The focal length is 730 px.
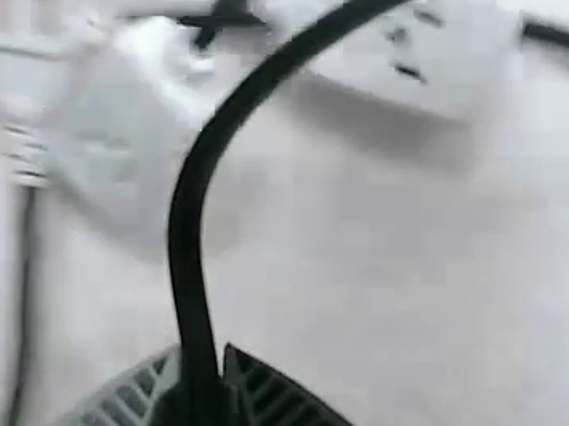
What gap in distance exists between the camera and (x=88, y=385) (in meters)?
0.20

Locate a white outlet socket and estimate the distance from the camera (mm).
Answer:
(420,45), 166 mm

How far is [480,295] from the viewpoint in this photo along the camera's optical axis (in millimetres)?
196

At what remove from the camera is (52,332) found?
20.3cm

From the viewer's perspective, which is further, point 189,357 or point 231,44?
point 231,44

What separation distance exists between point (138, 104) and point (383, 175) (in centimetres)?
6.5

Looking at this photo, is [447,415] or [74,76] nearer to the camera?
[74,76]

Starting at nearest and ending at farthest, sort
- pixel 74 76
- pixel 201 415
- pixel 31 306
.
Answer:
1. pixel 201 415
2. pixel 74 76
3. pixel 31 306

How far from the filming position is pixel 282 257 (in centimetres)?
19.6

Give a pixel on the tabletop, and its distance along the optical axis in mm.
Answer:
(561, 329), 197 mm

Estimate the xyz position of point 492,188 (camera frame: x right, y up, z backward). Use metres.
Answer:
(0.053, 0.006, -0.190)

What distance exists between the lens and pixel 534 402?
7.91 inches

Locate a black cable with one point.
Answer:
(180, 218)

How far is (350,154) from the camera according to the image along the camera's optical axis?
189 mm

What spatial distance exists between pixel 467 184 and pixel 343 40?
0.170 feet

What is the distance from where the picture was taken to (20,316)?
202 mm

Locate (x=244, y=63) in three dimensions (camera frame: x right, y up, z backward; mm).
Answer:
(-10, 37, -183)

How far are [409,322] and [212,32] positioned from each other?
0.301 ft

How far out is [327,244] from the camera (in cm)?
19.5

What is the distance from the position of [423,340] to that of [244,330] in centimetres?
4.8

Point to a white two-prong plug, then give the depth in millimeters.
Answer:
[103, 132], 181 millimeters
